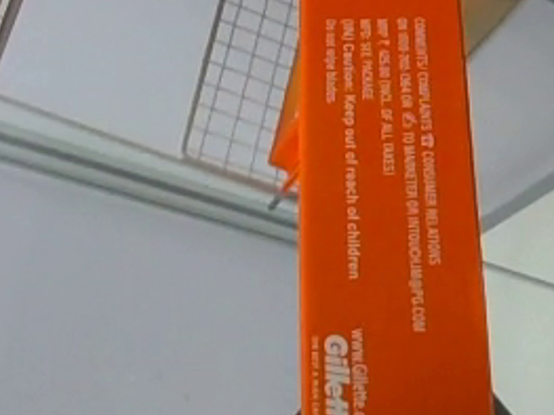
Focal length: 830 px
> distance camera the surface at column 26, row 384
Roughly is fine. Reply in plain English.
81 centimeters from the camera.
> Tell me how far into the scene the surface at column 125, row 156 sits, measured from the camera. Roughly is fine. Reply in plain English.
It's roughly 88 centimeters from the lens.
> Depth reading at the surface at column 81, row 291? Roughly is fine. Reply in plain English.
About 85 centimeters from the camera.
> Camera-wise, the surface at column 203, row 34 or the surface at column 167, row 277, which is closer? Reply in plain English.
The surface at column 203, row 34, by the look of it.
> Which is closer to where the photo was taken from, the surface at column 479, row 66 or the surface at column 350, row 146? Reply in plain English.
The surface at column 350, row 146 is in front.
